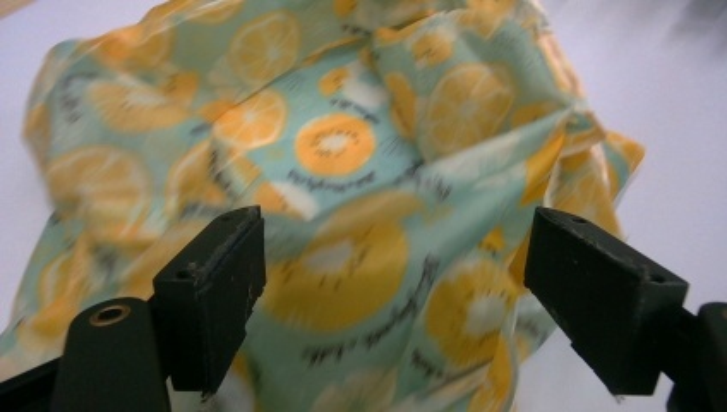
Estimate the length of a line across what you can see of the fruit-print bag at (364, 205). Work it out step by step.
True size ≈ 23.1 cm
Edge pixels: (54, 205), (612, 205)
Size in pixels = 612 - 54 = 558 px
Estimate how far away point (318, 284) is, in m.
0.111
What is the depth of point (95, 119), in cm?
15.5
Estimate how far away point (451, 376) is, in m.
0.157
